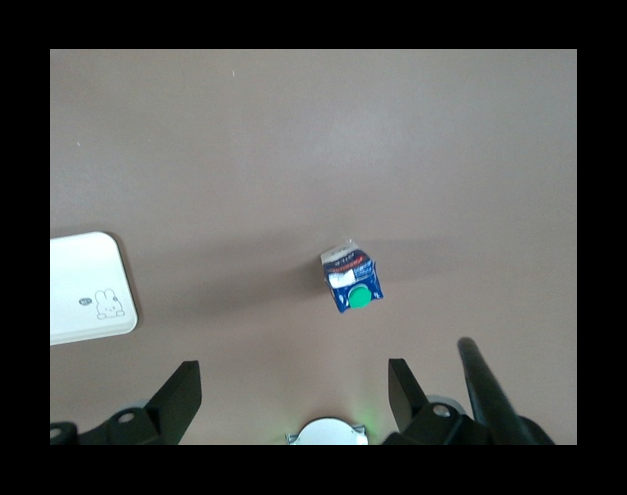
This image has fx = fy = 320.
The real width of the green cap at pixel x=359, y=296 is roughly 32 mm.
